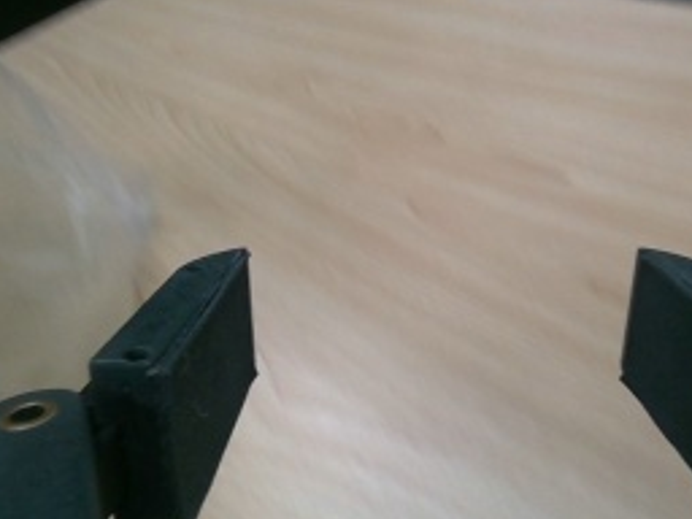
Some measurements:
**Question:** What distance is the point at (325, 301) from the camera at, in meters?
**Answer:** Maybe 0.253 m.

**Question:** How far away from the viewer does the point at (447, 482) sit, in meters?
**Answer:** The depth is 0.190 m.

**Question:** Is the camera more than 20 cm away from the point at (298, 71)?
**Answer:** yes

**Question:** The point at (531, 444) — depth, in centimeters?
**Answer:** The camera is 19.2 cm from the point at (531, 444).

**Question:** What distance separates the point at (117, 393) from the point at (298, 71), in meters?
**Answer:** It comes to 0.353 m.

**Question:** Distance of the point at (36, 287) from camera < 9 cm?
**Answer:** no

